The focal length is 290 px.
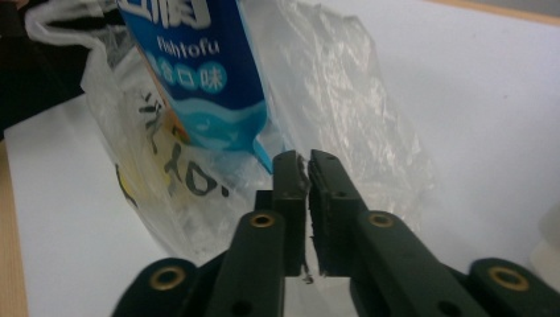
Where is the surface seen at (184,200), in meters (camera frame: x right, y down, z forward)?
(-0.063, 0.027, 0.191)

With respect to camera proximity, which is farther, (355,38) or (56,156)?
(56,156)

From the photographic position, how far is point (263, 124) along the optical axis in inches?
6.60

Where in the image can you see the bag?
(357, 119)

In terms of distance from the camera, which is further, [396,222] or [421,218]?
[421,218]

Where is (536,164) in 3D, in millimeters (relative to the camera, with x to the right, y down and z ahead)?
(176, 3, 194)

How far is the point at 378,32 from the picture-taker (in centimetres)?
33.5

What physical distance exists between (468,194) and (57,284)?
284mm

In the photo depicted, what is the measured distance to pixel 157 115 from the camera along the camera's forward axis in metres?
0.220

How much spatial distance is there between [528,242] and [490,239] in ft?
0.063

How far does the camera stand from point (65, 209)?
239 millimetres

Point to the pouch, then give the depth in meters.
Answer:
(198, 60), 0.142 meters

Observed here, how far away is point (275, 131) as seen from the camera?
165 millimetres

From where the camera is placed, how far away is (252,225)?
69 millimetres

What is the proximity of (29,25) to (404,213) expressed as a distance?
38.4 centimetres

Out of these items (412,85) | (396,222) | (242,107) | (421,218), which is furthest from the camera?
(412,85)

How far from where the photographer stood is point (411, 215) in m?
0.183

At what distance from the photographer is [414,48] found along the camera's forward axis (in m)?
0.304

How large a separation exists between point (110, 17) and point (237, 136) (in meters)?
0.259
